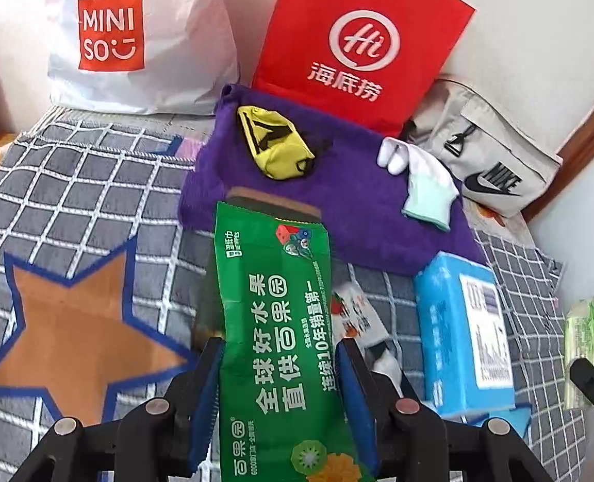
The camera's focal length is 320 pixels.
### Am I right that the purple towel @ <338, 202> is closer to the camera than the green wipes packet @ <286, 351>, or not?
No

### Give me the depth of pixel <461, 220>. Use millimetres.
Roughly 398 millimetres

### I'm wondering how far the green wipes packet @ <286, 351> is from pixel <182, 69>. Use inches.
Roughly 12.4 inches

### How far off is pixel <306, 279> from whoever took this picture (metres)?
Roughly 0.128 metres

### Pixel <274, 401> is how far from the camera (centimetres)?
Roughly 9.7 centimetres

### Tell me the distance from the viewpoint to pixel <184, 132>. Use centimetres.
Roughly 34.9 centimetres

